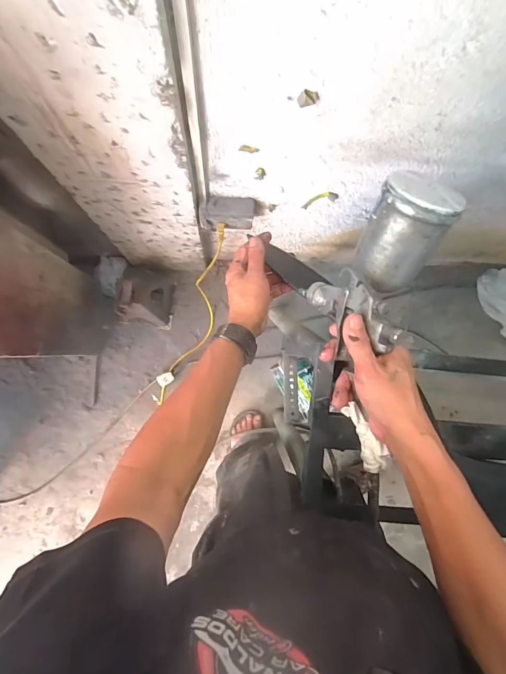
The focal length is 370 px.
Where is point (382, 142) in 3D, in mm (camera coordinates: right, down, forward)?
(214, -321, 606)

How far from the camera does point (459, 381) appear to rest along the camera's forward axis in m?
1.307

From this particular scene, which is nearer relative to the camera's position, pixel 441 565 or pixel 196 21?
pixel 441 565

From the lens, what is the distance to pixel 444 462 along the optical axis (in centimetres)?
32.6

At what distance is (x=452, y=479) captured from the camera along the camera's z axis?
1.059 ft

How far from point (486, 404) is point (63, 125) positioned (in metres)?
1.473

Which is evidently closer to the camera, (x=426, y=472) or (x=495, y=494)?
(x=426, y=472)

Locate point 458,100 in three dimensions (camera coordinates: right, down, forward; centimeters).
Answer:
(28.2, -32.5, 50.3)

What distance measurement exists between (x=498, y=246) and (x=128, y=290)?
1046 millimetres

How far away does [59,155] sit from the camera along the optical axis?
599 millimetres

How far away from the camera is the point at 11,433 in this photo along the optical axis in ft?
4.237

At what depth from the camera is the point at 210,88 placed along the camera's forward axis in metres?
0.497

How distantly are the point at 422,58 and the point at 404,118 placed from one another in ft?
0.353

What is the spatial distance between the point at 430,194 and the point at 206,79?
0.334 meters

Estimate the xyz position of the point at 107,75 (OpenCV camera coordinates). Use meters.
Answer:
(-0.168, -0.303, 0.425)

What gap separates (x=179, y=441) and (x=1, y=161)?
0.680 meters

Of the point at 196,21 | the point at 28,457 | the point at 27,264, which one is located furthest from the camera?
the point at 28,457

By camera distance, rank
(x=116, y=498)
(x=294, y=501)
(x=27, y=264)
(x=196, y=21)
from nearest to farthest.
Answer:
(x=116, y=498) < (x=196, y=21) < (x=294, y=501) < (x=27, y=264)

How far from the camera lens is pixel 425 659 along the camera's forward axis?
0.248 meters

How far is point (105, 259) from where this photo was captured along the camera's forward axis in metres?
1.208

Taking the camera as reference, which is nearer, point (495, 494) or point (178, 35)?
point (178, 35)

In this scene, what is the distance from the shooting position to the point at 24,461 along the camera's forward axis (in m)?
1.244

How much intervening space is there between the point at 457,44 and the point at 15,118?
1.866ft
